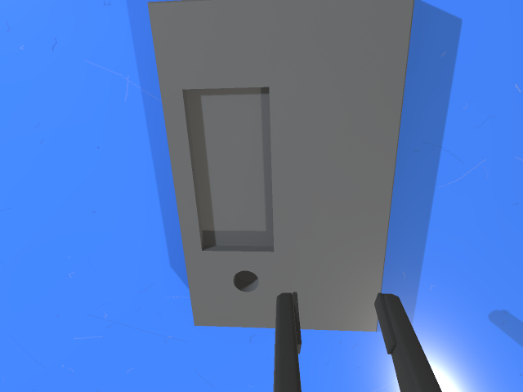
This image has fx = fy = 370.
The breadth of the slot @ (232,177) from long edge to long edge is 3 cm.
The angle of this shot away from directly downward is 25°.
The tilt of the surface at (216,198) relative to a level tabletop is 0°.
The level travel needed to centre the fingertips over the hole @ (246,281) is 5 cm.
